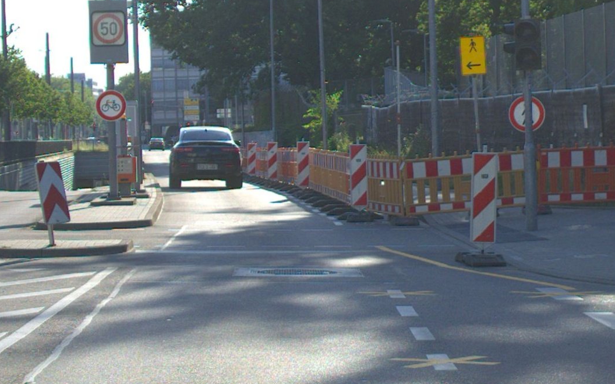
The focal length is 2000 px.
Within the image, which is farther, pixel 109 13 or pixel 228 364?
pixel 109 13

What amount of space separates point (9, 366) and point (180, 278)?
7.79 meters

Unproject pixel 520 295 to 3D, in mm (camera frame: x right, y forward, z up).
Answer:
(2023, 18912, -977)

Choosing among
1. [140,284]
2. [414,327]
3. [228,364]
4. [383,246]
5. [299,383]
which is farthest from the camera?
[383,246]

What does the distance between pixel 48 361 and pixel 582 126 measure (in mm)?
26307

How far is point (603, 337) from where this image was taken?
1479 centimetres

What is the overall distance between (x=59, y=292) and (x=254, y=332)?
4215 mm

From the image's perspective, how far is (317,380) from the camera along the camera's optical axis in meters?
12.4

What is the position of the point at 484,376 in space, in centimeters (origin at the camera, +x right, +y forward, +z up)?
(109, 1226, -112)

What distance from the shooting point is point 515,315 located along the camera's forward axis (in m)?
16.7

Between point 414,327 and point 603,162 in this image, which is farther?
point 603,162

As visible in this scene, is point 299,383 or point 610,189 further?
point 610,189

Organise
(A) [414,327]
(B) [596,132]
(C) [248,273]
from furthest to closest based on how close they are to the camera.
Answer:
(B) [596,132], (C) [248,273], (A) [414,327]

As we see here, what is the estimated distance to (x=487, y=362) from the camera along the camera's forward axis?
43.4 ft

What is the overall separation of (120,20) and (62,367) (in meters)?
25.6

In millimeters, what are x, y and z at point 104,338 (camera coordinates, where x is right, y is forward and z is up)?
(-1524, 15067, -1097)

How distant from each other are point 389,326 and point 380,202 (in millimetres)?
17571

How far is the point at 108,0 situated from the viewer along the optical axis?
3801cm

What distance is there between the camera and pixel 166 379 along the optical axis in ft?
40.5

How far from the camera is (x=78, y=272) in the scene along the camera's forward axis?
21954mm

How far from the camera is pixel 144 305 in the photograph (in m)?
17.8

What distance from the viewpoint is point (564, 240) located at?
27.1 metres

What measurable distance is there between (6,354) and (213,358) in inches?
56.7
